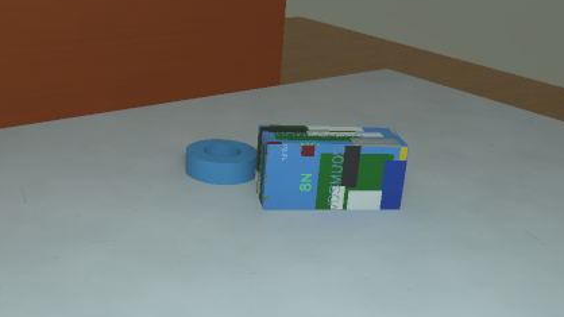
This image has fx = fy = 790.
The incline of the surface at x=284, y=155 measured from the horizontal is 90°.
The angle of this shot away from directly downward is 70°.
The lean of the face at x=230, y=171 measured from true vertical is 0°.
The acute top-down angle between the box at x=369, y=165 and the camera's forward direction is 79°.
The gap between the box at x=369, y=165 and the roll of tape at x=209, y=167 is 13 millimetres.
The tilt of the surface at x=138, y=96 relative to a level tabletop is 90°.
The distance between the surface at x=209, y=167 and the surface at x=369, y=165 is 132 millimetres.
